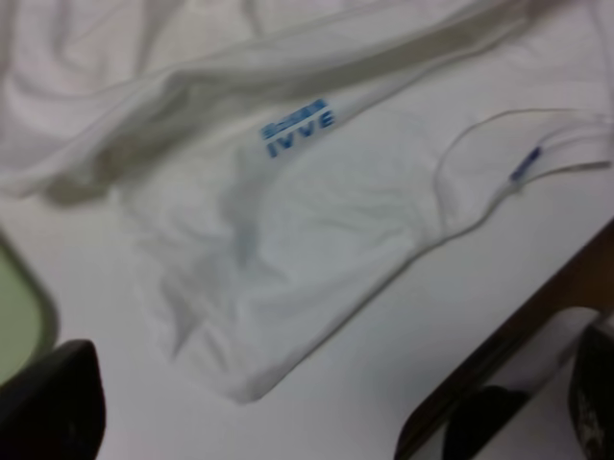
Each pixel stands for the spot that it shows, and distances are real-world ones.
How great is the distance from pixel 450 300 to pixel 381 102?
0.159m

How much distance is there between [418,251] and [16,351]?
0.273 m

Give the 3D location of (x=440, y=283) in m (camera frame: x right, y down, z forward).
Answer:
(0.095, 0.038, 0.416)

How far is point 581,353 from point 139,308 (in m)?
0.316

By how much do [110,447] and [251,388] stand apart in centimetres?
9.2

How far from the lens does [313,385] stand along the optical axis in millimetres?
387

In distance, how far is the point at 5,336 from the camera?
37.1cm

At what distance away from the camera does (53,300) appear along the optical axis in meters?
0.383

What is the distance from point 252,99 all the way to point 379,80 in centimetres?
10.1

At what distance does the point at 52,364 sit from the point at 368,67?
0.376 metres

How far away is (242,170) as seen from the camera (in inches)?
16.17

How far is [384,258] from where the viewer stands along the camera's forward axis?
41.1 cm

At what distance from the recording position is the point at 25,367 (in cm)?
36.7

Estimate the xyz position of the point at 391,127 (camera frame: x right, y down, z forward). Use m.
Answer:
(0.065, -0.078, 0.445)

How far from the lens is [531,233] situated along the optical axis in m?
0.435

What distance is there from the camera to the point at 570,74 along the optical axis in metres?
0.472

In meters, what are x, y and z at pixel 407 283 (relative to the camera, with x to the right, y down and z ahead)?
(0.072, 0.038, 0.413)

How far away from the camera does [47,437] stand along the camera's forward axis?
0.335ft
